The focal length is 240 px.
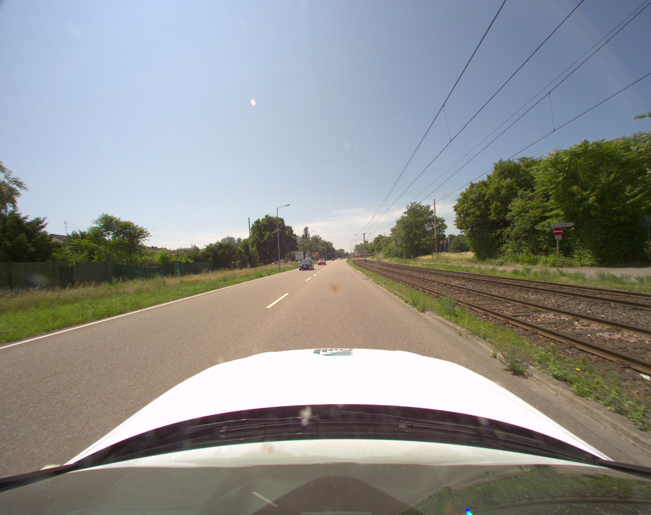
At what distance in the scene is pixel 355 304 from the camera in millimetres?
7894

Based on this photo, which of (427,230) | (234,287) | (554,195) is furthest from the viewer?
(427,230)

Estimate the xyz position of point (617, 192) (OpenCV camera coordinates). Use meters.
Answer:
(20.73, -4.47, 17.53)

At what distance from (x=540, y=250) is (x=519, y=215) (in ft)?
11.8

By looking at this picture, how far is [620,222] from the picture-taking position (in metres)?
16.7

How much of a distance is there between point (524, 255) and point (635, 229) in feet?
22.6

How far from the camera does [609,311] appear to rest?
567 centimetres

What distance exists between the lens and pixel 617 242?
16.9 m

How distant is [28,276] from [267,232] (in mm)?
57386

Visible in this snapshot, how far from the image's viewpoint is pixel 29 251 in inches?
628

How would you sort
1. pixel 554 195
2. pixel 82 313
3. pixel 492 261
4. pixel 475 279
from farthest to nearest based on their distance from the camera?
pixel 492 261
pixel 554 195
pixel 475 279
pixel 82 313

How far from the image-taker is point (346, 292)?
10.7m

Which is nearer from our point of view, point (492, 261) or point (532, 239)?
point (532, 239)

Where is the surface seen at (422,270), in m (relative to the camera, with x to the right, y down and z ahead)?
(8.93, 1.36, 23.67)

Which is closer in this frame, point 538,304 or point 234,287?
point 538,304

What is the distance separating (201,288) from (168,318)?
24.3 feet

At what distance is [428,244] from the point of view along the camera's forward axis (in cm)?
4979

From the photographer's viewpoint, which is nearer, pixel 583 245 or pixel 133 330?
pixel 133 330

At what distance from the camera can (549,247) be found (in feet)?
65.7

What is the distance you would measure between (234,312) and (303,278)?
11.9 meters

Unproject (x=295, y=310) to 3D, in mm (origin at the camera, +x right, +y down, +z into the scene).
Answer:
(-1013, 1595, 7217)

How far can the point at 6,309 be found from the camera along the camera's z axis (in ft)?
26.1

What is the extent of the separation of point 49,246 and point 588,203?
3705cm
